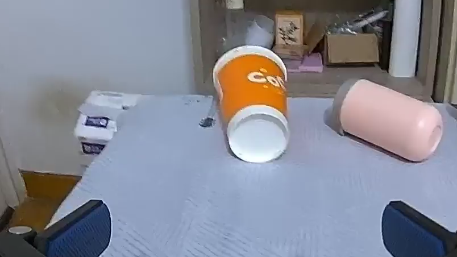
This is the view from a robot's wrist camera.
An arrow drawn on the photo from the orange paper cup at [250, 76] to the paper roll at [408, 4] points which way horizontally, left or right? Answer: right
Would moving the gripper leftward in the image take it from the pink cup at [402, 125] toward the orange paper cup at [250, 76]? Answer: yes
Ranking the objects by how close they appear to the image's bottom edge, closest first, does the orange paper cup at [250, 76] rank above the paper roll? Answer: yes
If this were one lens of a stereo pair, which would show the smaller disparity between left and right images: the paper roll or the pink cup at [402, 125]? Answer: the paper roll
